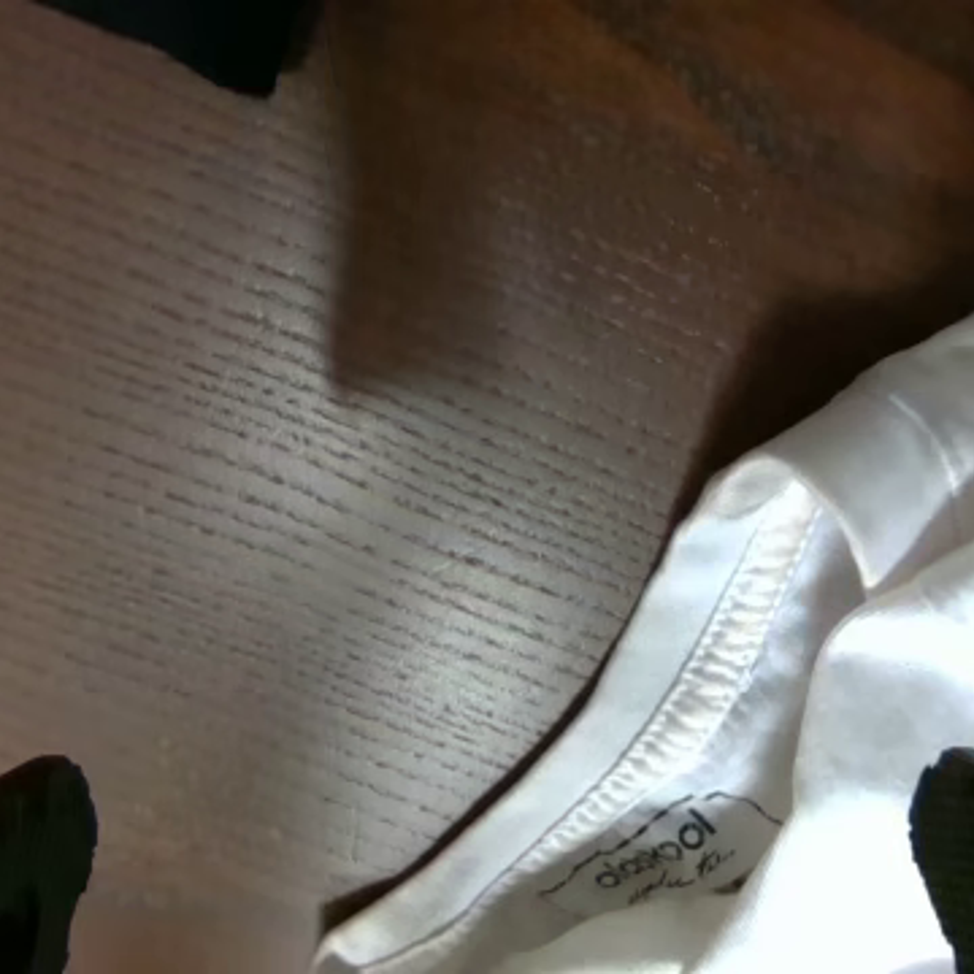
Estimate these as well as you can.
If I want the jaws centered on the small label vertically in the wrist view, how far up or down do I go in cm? Down 6.8 centimeters.
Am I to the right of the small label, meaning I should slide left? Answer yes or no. No.
